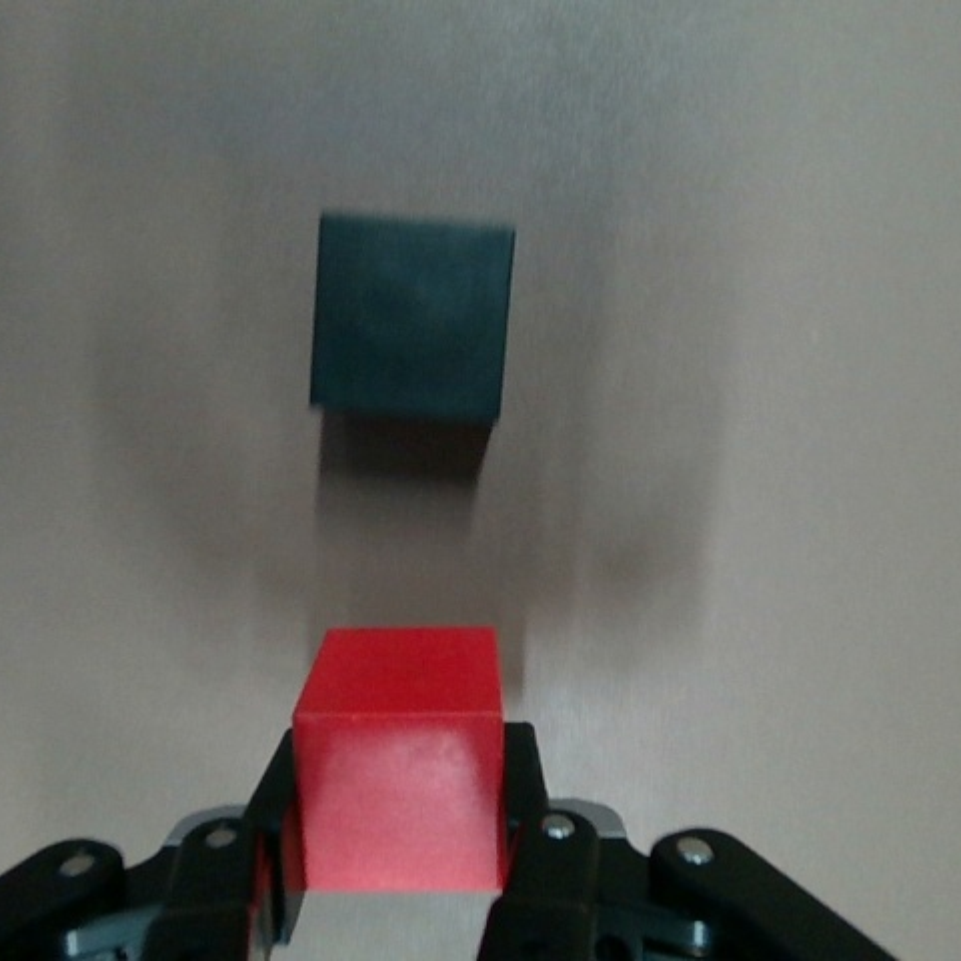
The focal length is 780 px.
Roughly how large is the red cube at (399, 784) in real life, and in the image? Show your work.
Physical size ≈ 4.7 cm
Opposite edges: (397, 630), (401, 890)
Size in pixels = √((401 − 397)² + (890 − 630)²) = 260 px
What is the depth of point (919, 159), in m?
0.168
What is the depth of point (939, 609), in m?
0.173
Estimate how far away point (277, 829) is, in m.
0.122
